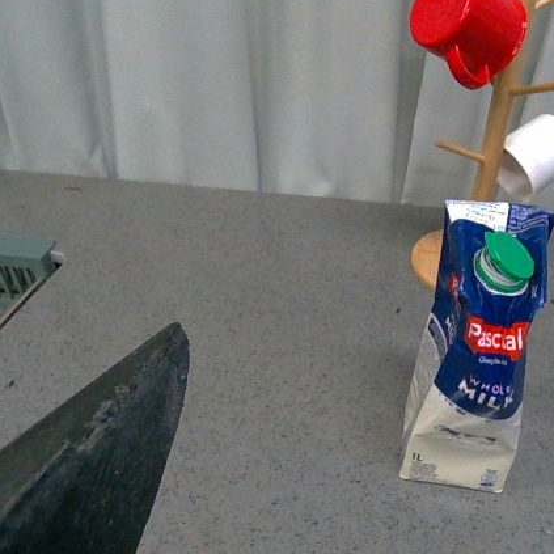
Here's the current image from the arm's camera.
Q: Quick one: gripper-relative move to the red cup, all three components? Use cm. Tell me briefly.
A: Estimate: 7.7 centimeters right, 2.0 centimeters up and 34.8 centimeters forward.
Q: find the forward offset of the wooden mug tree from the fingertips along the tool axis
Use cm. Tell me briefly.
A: Approx. 40.1 centimeters.
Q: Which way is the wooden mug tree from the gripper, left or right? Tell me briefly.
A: Right, judging by the image.
